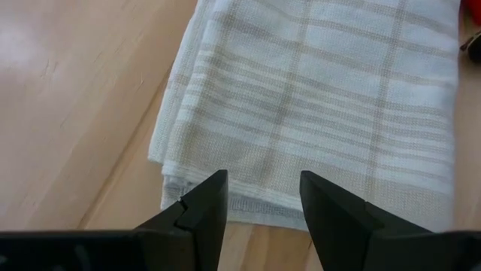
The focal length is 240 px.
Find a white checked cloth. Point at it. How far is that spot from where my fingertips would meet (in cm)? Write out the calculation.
Where the fingertips would meet: at (265, 180), depth: about 11.0 cm
White checked cloth: at (323, 98), depth: about 15.7 cm
Ahead = object depth - fingertip depth = 15.7 - 11.0 = 4.7 cm
Right of the fingertips: about 4.2 cm
Down from the fingertips: about -4.5 cm
Straight-line distance = sqrt(ahead^2 + right^2 + down^2) = sqrt(4.7^2 + 4.2^2 + (-4.5)^2) = 7.7 cm
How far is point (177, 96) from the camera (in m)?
0.15
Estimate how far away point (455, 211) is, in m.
0.16
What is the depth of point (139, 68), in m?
0.18
